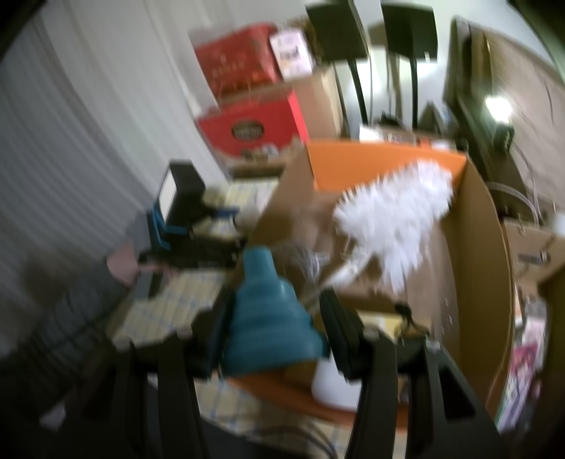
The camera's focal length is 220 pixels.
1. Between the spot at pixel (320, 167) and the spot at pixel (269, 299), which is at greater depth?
the spot at pixel (320, 167)
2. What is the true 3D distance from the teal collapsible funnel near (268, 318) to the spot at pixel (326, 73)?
67.6 centimeters
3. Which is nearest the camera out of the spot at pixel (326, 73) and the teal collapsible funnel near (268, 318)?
the teal collapsible funnel near (268, 318)
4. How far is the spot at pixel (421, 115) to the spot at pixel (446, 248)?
87.4 centimeters
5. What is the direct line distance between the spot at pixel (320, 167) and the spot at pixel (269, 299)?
24.5 centimeters
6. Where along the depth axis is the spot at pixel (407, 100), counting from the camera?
70.4 centimeters
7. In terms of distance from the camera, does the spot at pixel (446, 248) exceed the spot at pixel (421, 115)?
no
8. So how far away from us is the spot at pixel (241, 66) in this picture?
49.3 centimeters
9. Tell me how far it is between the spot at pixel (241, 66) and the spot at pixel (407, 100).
72.1 centimeters
